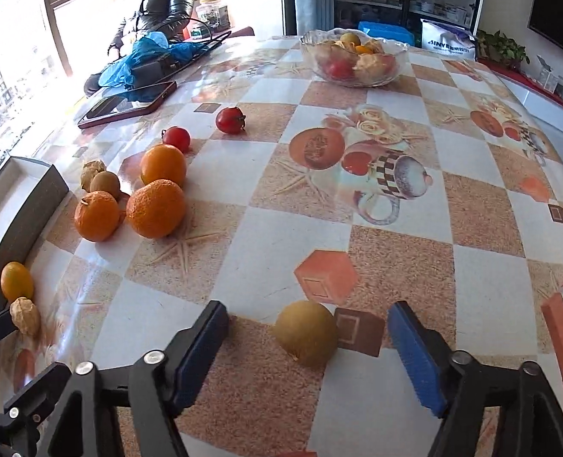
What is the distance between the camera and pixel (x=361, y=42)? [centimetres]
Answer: Maybe 25.3 centimetres.
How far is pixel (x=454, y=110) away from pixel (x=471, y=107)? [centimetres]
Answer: 3.5 centimetres
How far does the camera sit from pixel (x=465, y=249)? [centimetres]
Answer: Its depth is about 12.8 centimetres.
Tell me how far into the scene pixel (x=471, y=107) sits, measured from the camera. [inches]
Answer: Around 8.8 inches.
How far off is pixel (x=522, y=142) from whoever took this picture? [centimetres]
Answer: About 18.0 centimetres from the camera.
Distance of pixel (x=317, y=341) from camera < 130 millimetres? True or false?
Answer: True
